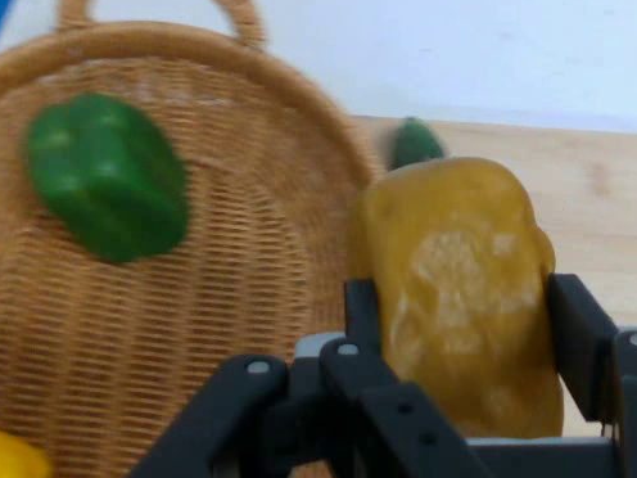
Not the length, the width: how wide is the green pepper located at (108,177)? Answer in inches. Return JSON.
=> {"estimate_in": 2.8}
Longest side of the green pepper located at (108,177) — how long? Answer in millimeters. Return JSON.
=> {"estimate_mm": 99}
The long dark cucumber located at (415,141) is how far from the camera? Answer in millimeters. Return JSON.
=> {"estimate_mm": 444}
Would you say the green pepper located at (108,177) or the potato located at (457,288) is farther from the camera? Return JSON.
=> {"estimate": "green pepper"}
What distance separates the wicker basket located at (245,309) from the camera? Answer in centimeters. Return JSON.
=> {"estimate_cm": 43.5}
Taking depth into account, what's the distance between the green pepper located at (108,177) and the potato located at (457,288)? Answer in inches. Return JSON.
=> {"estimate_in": 9.6}
